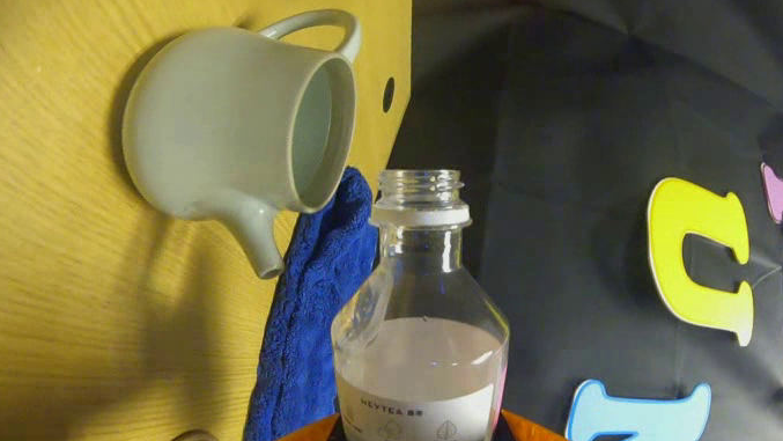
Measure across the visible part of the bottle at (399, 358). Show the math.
Actual size ≈ 5.1 cm
Edges: (334, 358), (507, 358)
Apparent size = 507 − 334 = 173 px
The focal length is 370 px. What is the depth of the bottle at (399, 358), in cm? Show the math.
Depth = focal length × actual size ÷ apparent size = 370 × 5.1 ÷ 173 = 10.9 cm
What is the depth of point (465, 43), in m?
0.733
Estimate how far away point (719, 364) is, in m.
0.504
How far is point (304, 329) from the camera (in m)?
0.302
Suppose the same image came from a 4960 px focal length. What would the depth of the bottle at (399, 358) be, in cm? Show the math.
Depth = focal length × actual size ÷ apparent size = 4960 × 5.1 ÷ 173 = 146.2 cm
